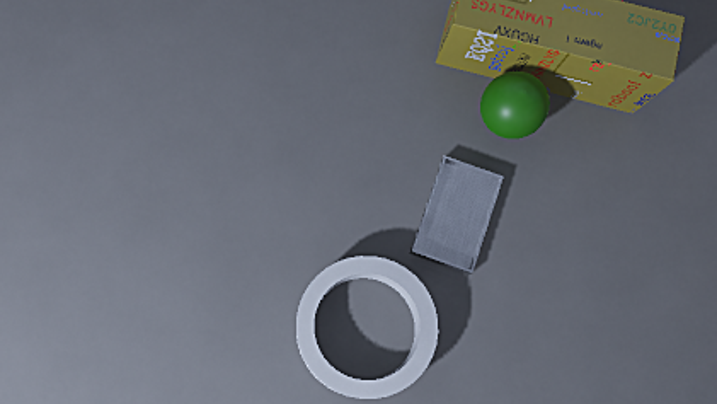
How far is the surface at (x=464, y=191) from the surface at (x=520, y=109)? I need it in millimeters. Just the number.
75

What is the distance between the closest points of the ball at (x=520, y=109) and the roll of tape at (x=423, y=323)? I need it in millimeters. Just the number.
126

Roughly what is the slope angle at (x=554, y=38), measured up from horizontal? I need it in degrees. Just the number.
0

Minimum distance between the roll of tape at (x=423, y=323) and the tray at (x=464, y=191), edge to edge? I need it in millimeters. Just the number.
16

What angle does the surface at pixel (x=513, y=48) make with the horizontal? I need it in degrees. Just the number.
88

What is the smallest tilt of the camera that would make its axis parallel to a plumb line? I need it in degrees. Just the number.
15

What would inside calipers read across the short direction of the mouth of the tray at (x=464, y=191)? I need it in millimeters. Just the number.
44

